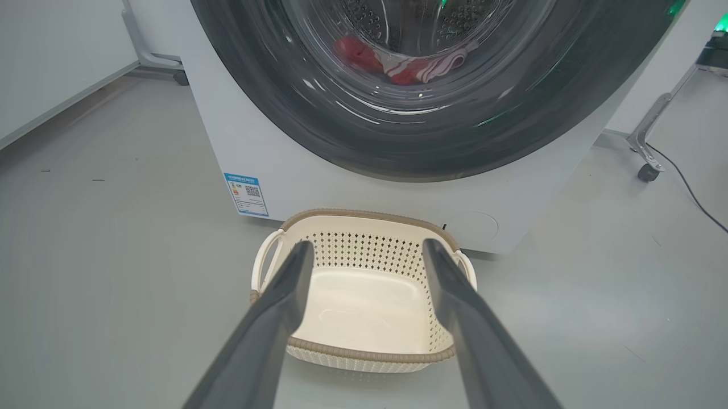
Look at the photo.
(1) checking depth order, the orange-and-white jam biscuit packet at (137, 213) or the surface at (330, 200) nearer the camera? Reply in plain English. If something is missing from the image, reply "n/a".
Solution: n/a
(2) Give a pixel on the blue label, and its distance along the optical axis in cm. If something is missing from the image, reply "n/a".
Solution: (246, 193), 54 cm
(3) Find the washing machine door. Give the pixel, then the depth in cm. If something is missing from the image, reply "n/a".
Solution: (455, 142), 36 cm
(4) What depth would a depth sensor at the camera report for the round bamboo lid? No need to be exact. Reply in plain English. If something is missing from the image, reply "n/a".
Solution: n/a
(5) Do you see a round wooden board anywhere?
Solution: No.
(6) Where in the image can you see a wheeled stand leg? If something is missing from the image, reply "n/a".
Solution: (645, 153)
